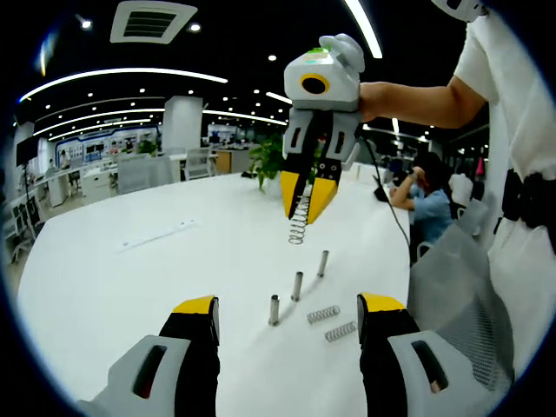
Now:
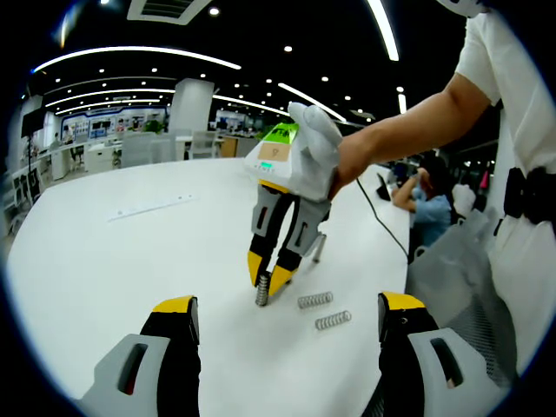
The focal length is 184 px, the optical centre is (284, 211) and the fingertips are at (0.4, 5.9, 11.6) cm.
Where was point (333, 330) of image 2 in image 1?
[342, 340]
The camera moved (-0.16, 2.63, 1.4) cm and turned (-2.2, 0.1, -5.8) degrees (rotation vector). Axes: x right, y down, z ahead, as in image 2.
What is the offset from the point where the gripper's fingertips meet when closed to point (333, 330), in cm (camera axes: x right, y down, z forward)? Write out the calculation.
Match in image 1: (342, 340)
Lens distortion: too large to triangulate
Estimated depth ~ 20.5 cm
Right of the camera ~ 6.7 cm
Down from the camera ~ 16.1 cm
From the fingertips = (right, down, depth) - fingertips = (6.7, 16.1, 20.5) - (0.4, 5.9, 11.6) = (6.3, 10.2, 8.9) cm
Would the fingertips close on that exact spot? no
